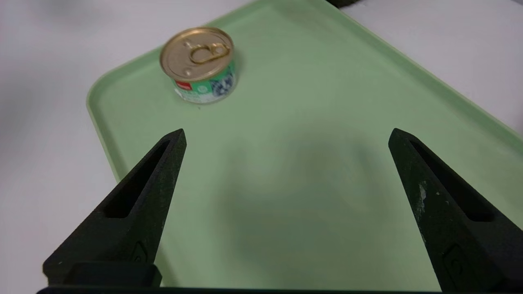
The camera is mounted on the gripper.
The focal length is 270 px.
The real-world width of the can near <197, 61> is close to 6.2 centimetres.
